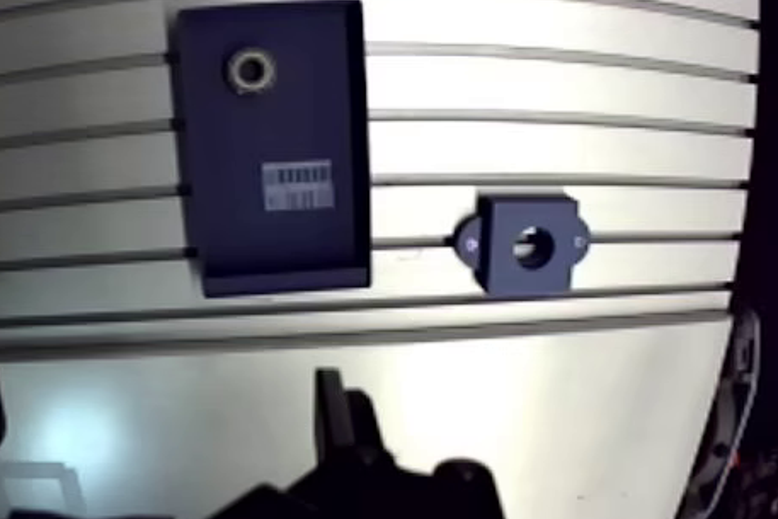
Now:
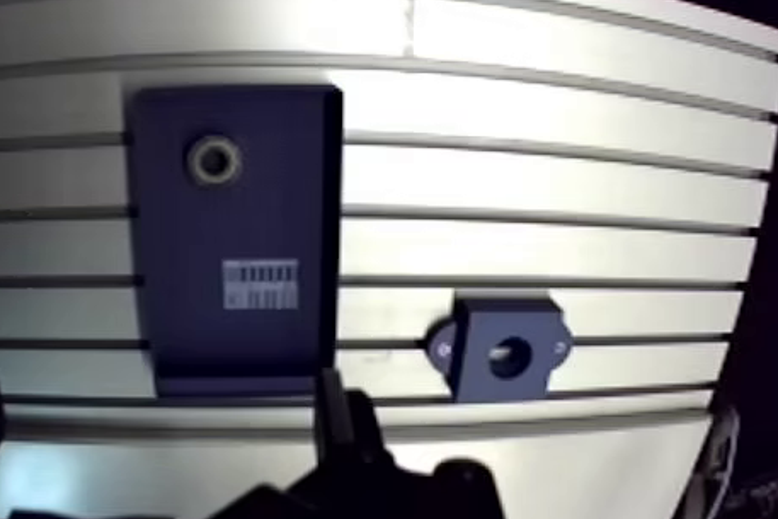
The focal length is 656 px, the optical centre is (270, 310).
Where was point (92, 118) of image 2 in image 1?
[139, 40]
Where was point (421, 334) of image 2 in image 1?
[449, 231]
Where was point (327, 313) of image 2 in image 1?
[362, 213]
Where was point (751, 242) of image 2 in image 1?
[749, 142]
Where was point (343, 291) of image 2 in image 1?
[374, 191]
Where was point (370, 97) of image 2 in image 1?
[387, 14]
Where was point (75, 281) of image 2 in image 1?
[124, 195]
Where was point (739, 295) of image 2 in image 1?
[744, 194]
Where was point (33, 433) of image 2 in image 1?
[81, 352]
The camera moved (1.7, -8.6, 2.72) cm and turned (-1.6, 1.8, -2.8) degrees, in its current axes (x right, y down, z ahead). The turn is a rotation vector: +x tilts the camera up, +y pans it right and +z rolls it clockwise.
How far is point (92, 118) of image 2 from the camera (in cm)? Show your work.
In image 1: (139, 40)
Lens distortion: too large to triangulate
Depth by eye ≈ 39.8 cm
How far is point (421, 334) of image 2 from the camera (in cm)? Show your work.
In image 1: (449, 231)
Lens distortion: small
Without the rotation = (449, 231) rotated by (1.6, -1.8, 2.8) degrees = (432, 221)
Parallax in y = 221 − 334 = -113 px
Pixels from centre = 221 − 310 = -89 px
Depth = (focal length × move down − pixels from centre × move ahead) ÷ parallax = (656 × (-8.6) − (-89) × 2.72) ÷ (-113) = (-5641.6 − (-242.08)) ÷ (-113) = -5399.52 ÷ (-113) = 47.8 cm
